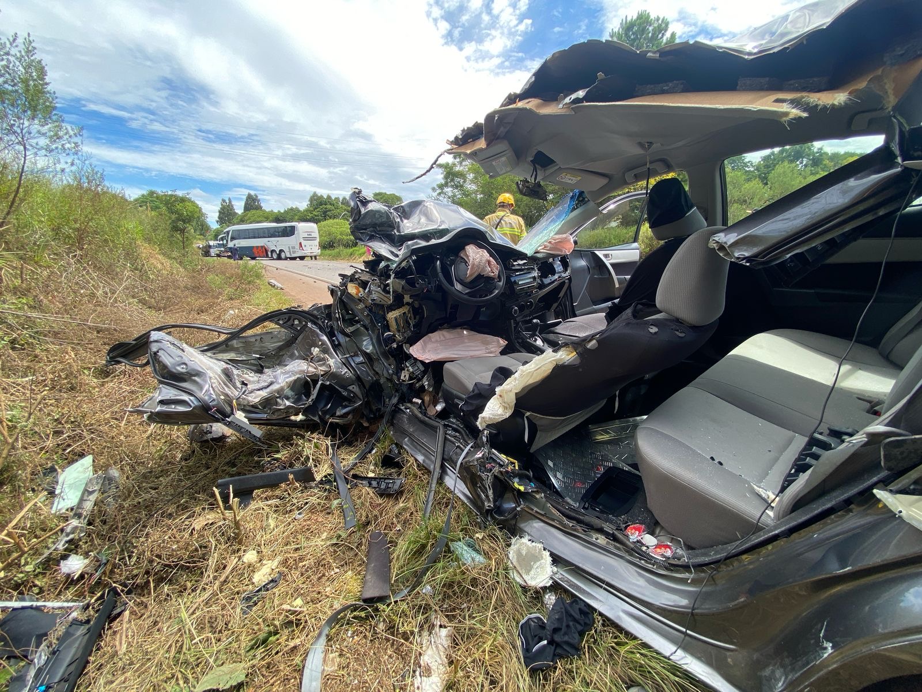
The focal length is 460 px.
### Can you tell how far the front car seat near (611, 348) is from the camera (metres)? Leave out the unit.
1.179

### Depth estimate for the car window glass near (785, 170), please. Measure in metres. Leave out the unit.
1.374

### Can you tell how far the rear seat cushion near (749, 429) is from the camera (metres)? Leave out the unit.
1.249

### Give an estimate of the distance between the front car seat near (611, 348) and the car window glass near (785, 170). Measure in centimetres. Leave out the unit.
81.3

